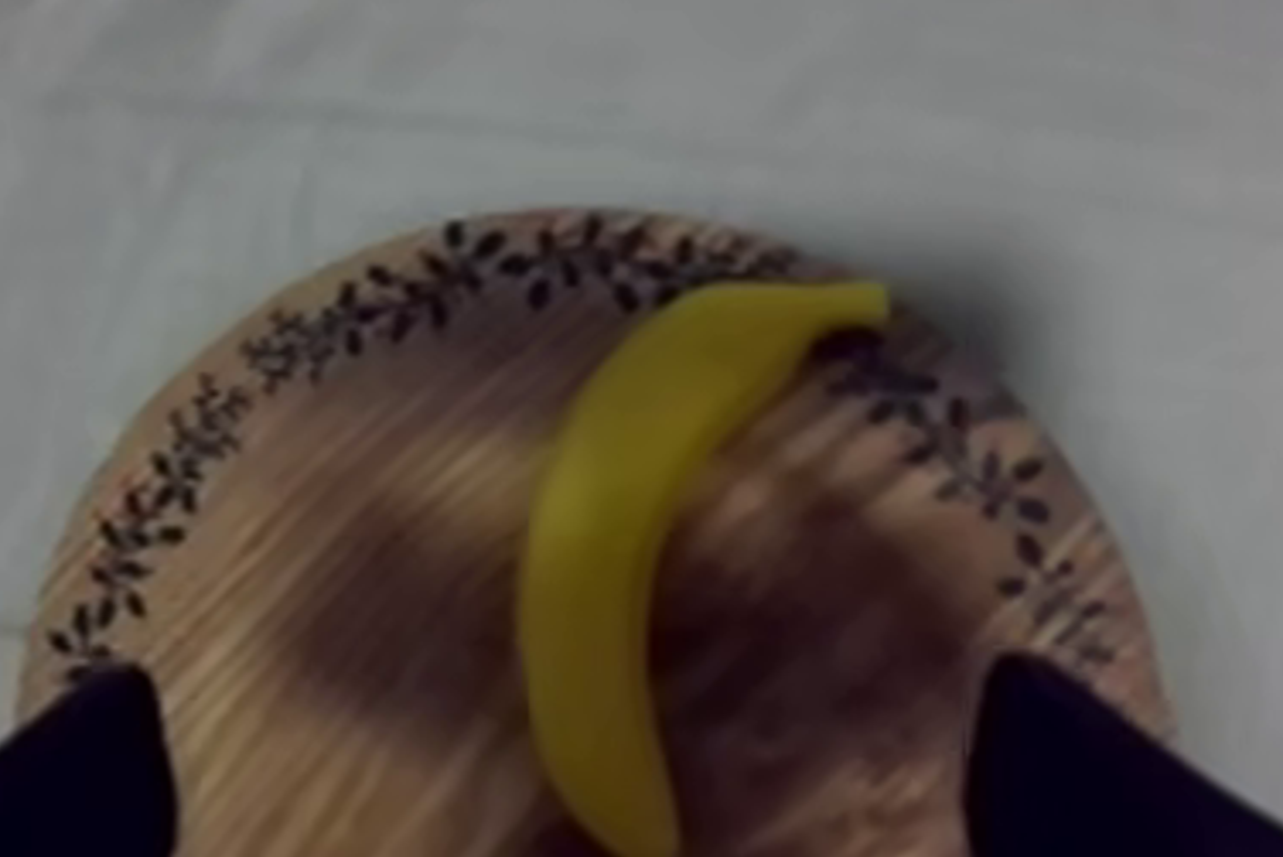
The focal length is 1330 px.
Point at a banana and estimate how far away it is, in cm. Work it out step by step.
Position in the image: (636, 554)
Edge pixels: (559, 789), (758, 280)
Apparent size = √((758 - 559)² + (789 - 280)²) = 547 px
Physical size ≈ 12.8 cm
Distance = focal length · physical size / apparent size = 1330 · 12.8 / 547 = 31.1 cm
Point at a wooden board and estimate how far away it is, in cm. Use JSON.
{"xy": [308, 660], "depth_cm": 33.8}
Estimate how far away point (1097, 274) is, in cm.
32.9
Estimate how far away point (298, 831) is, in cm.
33.1
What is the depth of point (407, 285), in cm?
33.9
